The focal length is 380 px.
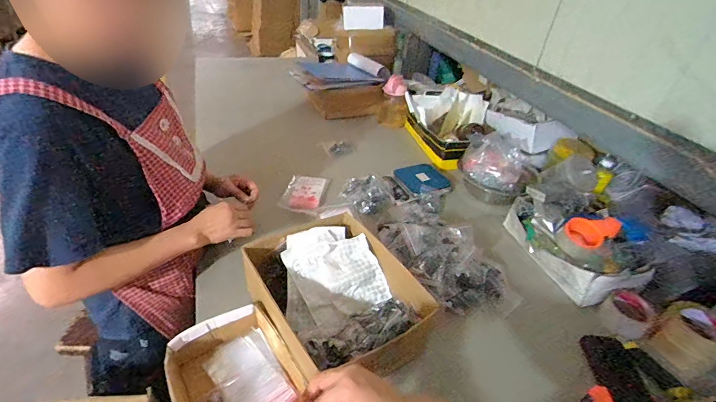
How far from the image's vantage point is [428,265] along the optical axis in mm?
827

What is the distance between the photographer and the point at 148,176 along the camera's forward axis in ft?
2.300

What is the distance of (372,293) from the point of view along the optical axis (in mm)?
792

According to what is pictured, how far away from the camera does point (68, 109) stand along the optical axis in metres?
0.576

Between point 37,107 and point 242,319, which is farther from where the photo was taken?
point 242,319

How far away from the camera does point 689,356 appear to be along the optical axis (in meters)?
0.746

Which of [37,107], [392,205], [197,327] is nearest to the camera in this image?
[37,107]

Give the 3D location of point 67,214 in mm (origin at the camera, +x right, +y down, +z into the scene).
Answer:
(-467, 22, 606)

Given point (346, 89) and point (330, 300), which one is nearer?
point (330, 300)

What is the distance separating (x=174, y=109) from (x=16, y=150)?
33.3 cm

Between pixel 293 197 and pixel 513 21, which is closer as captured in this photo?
pixel 293 197

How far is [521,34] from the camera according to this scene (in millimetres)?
1213

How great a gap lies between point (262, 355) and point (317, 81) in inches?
46.81

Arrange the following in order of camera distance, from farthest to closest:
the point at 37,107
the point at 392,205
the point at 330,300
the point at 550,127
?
the point at 550,127, the point at 392,205, the point at 330,300, the point at 37,107

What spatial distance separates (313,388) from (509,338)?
490mm

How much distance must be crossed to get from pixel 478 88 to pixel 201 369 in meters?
1.531

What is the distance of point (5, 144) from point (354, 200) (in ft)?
2.474

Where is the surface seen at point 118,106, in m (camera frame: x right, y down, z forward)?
(-0.421, -0.167, 0.660)

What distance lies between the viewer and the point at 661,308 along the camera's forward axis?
85.1 cm

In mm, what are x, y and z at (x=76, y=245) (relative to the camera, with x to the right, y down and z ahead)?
(-468, 74, 625)

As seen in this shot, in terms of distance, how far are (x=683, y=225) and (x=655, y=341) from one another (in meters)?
0.723

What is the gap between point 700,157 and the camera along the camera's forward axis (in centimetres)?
82.9

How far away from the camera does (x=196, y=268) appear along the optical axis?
845mm
